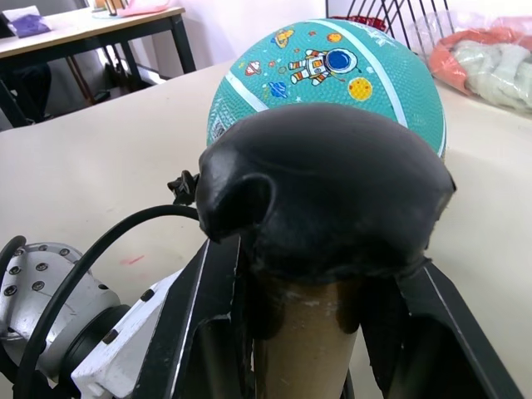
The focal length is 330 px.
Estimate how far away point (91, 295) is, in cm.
18.0
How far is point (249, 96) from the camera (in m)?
0.184
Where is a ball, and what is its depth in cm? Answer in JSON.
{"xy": [346, 62], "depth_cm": 17.1}
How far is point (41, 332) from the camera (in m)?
0.135
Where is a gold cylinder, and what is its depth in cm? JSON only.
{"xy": [305, 323], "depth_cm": 6.6}
